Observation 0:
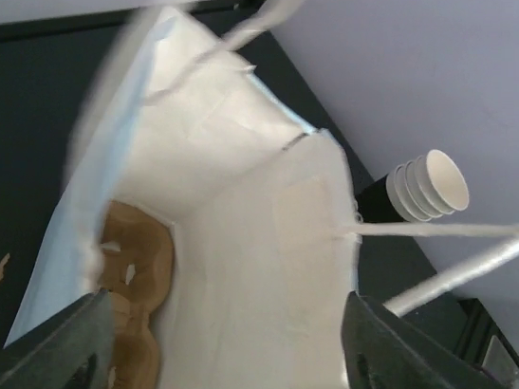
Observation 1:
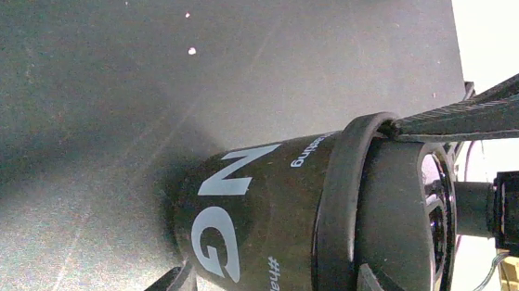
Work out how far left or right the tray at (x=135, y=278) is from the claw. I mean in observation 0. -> 92 mm left
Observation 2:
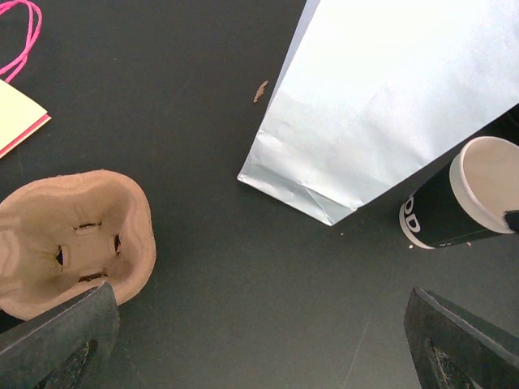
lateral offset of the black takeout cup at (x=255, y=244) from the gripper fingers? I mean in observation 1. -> 7 mm left
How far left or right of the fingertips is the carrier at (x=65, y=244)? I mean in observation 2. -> 163 mm left
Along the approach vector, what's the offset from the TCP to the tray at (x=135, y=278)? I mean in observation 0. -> 215 mm
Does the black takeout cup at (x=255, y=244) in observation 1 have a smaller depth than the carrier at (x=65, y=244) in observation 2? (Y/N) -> Y
